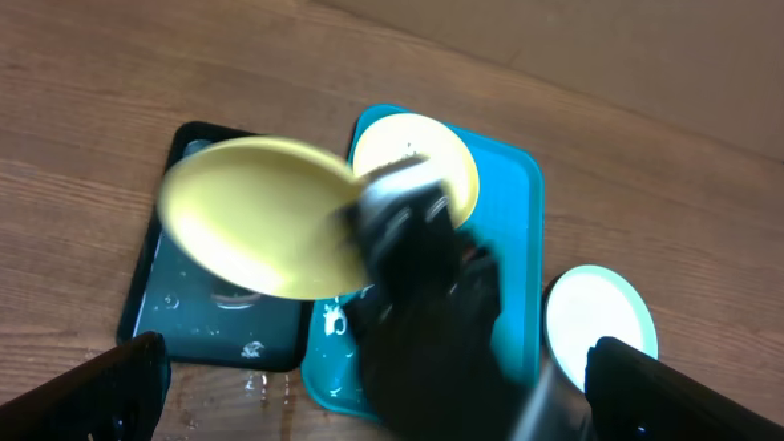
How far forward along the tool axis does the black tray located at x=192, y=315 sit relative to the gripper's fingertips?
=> About 0.296 meters
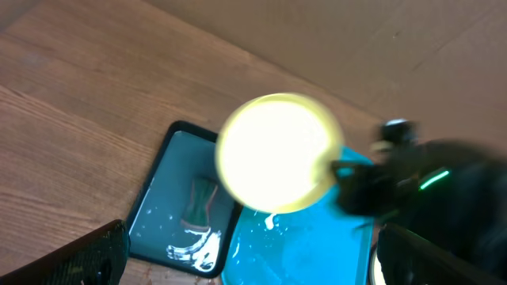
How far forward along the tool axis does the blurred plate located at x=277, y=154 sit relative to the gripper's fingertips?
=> About 0.286 meters
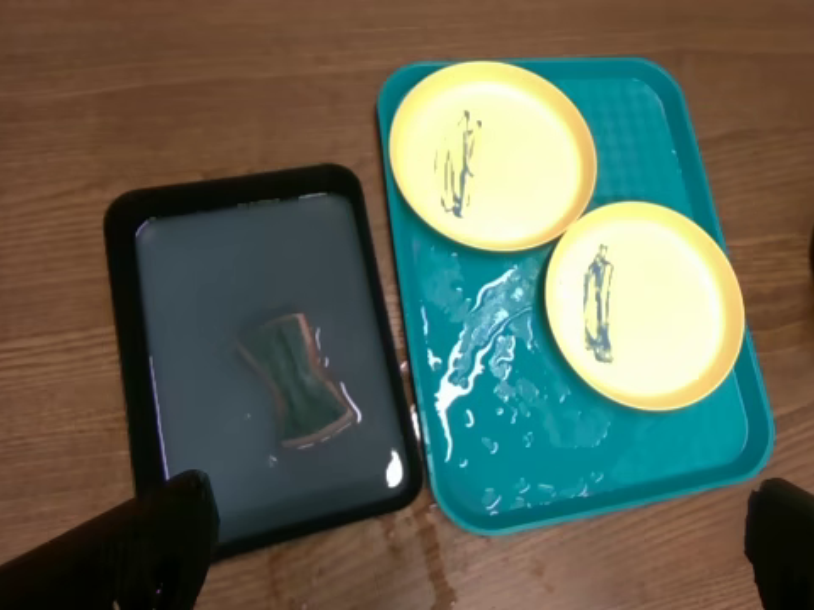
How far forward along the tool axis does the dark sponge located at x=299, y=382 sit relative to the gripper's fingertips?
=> About 0.285 meters
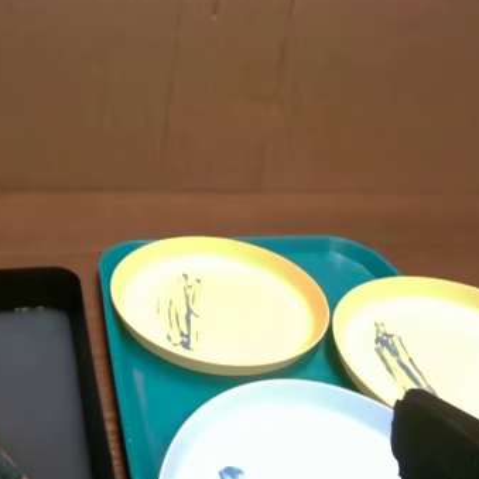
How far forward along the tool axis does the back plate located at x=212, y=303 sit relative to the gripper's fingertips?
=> About 0.278 meters
